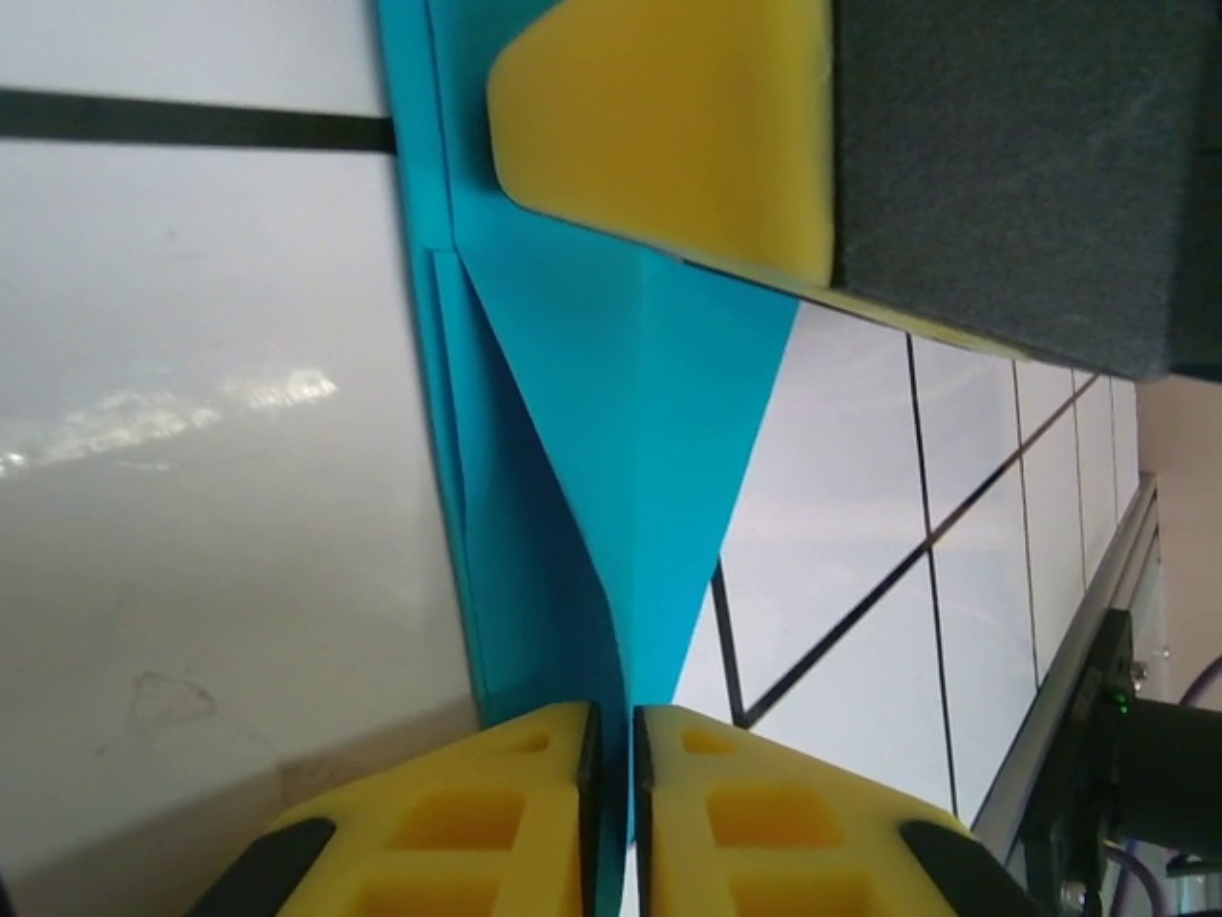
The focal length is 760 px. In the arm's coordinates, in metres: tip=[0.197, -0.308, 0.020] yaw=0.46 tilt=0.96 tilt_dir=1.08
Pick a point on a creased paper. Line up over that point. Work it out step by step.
Creased paper: pixel (631, 421)
Going straight down, the gripper lands at: (609, 735)
Gap right in the picture ≈ 0.012 m
Gap up in the picture ≈ 0.041 m
Picture right, in the arm's axes = (cos(yaw), sin(yaw)) = (cos(0.46), sin(0.46)) = (0.896, 0.444)
Picture up, in the arm's axes = (-sin(yaw), cos(yaw)) = (-0.444, 0.896)
Move = gap right · picture right + gap up · picture up = 0.012 · (0.896, 0.444) + 0.041 · (-0.444, 0.896) = (-0.007, 0.042) m
Target = tip + move = (0.197, -0.308) + (-0.007, 0.042) = (0.190, -0.266) m
Distance to move = √((-0.007)² + 0.042²) = 0.043 m
Lined up to begin with (within 0.02 m)? 0.043 ≥ 0.02, so no
